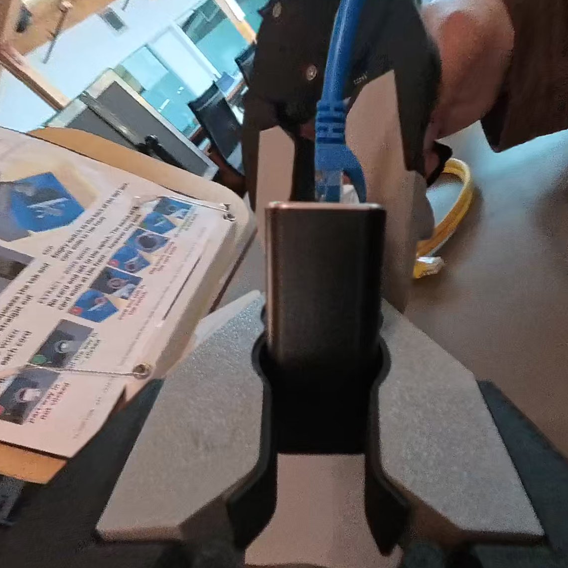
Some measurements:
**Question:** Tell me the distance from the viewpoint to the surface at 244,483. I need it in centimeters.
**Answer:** 6.7

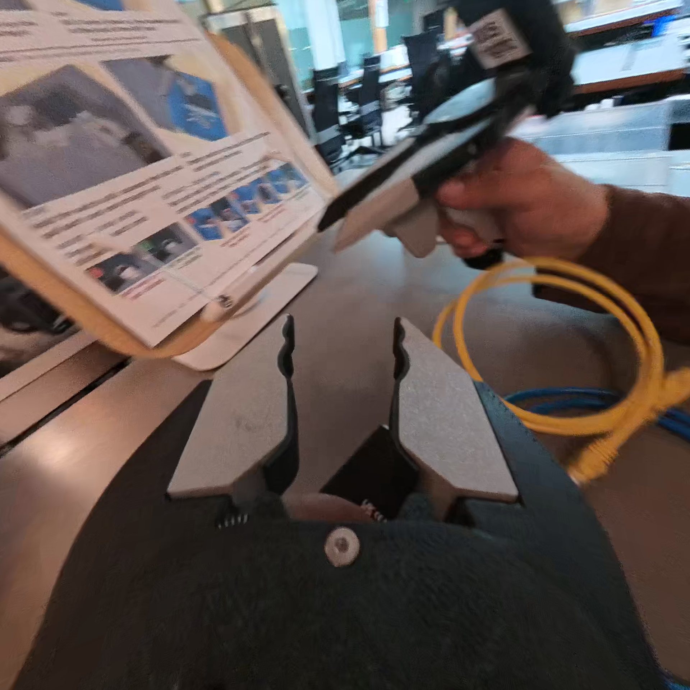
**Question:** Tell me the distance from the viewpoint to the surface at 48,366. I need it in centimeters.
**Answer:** 40.0

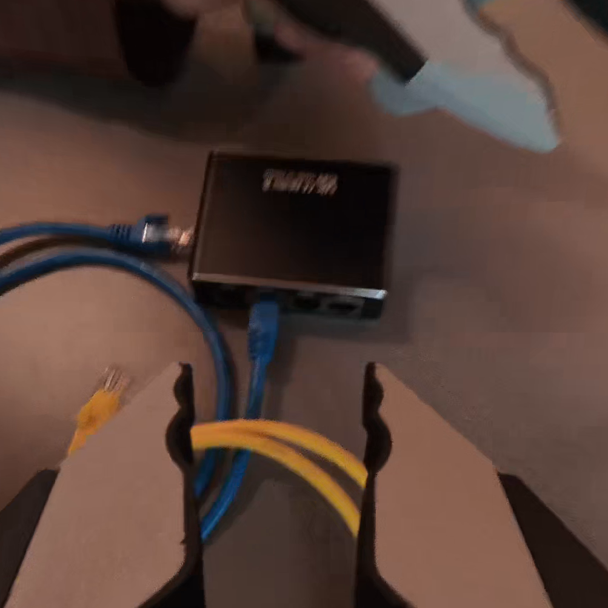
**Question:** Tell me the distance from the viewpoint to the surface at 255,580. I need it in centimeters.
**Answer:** 17.8

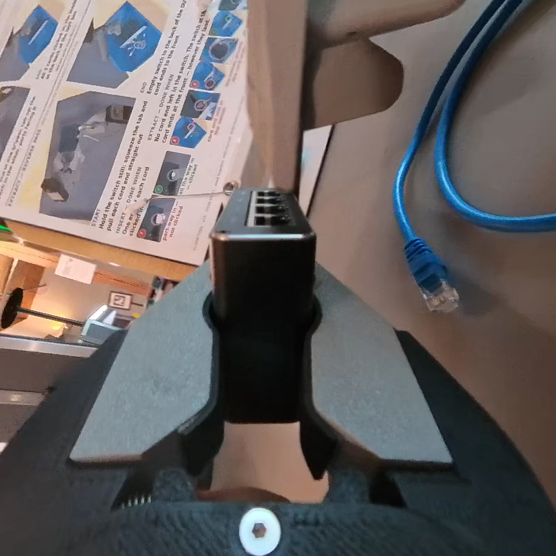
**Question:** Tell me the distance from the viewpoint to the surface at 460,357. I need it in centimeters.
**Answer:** 15.2

